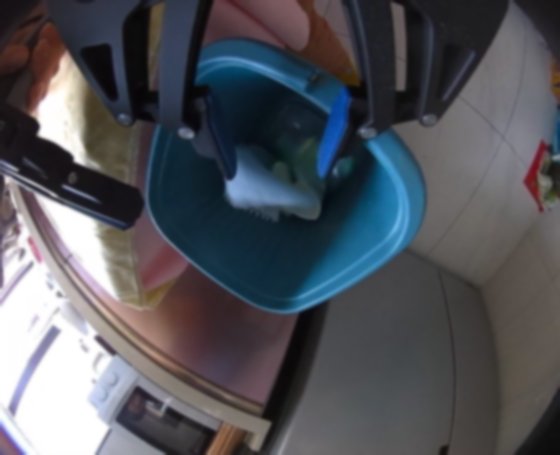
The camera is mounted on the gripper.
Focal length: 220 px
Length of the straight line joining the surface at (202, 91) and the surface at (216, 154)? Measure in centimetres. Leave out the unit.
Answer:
3.2
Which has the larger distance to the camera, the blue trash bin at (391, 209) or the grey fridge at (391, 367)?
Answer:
grey fridge
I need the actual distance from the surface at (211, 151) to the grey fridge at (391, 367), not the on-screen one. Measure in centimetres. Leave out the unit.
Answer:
57.9
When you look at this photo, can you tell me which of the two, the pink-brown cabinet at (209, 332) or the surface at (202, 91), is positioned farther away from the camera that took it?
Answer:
pink-brown cabinet at (209, 332)
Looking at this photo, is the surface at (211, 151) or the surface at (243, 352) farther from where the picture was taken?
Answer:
surface at (243, 352)
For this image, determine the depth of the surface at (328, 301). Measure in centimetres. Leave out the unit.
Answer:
52.5
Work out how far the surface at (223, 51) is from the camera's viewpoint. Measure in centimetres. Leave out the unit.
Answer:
8.3
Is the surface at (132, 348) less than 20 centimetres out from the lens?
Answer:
No.
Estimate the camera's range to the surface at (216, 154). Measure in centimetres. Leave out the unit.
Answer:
9.1
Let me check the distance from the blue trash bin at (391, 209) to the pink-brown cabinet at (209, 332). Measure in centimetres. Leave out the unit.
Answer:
48.9
